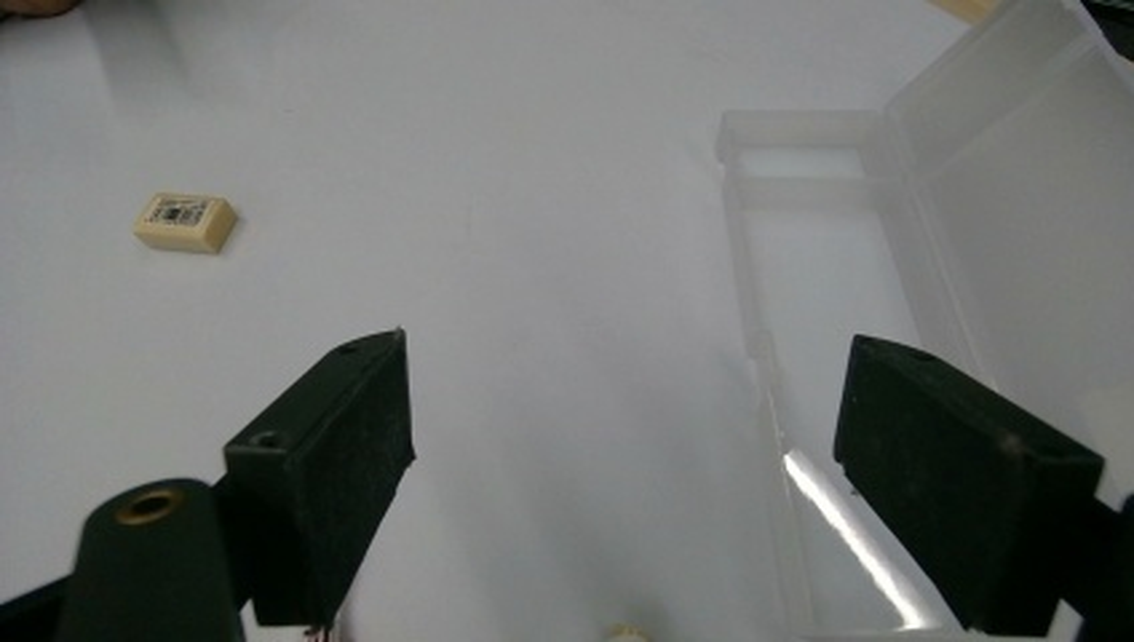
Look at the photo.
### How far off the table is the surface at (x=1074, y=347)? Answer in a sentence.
It's 1.0 inches up.

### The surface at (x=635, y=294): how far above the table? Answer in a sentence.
Its height is 0.0 inches.

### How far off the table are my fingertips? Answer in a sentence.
The tips are 3.8 inches up.

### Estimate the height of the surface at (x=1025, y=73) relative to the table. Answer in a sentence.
Its height is 2.3 inches.

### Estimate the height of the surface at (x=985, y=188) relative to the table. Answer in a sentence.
Its height is 1.0 inches.

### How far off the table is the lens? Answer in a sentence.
The camera is at 7.8 inches.

